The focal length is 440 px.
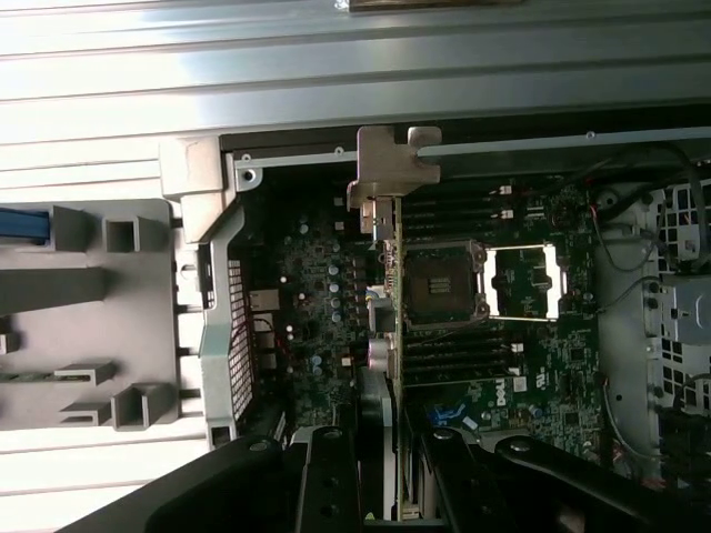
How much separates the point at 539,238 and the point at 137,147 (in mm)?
373

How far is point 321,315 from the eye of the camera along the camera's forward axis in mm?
385

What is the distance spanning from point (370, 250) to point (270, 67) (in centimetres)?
19.0

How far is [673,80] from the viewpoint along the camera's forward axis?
398 millimetres

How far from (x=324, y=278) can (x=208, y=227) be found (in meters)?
0.159

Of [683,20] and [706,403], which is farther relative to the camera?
[683,20]

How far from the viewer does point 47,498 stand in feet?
1.332

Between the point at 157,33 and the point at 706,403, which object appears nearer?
the point at 706,403

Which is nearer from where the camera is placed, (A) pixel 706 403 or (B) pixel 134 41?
(A) pixel 706 403

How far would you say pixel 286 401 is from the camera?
38.5 cm

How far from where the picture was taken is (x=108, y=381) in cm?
39.8

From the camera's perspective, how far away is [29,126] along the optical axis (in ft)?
1.299

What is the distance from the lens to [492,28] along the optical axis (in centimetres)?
39.7

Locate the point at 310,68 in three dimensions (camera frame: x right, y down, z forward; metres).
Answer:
(-0.040, -0.185, 0.395)

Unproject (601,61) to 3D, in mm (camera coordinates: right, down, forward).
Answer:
(227, -194, 398)

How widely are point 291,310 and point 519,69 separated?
301mm

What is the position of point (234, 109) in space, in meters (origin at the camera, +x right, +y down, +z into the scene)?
(-0.108, -0.148, 0.396)

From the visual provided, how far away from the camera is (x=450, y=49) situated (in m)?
0.396

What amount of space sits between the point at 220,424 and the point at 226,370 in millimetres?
30

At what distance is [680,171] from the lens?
37.7cm

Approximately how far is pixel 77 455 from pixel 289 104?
1.253 ft
